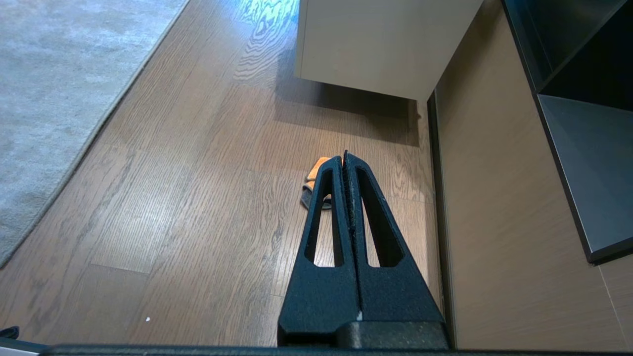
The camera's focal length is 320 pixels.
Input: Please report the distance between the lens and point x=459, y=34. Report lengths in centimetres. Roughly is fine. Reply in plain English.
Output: Approximately 72 centimeters.
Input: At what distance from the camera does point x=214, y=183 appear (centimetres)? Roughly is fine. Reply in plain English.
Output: The depth is 79 centimeters.
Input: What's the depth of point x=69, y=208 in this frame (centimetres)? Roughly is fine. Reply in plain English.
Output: Approximately 71 centimeters.
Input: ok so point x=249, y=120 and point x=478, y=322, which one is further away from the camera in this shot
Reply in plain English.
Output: Point x=249, y=120.
